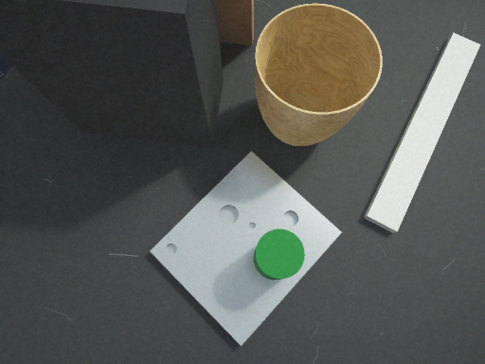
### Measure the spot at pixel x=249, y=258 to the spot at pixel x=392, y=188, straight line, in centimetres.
13 centimeters.

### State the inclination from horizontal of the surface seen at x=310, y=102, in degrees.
1 deg.

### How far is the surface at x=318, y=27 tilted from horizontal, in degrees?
88 deg.

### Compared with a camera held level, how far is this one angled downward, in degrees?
74 deg.

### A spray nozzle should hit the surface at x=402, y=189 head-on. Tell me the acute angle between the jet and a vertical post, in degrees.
0 deg.

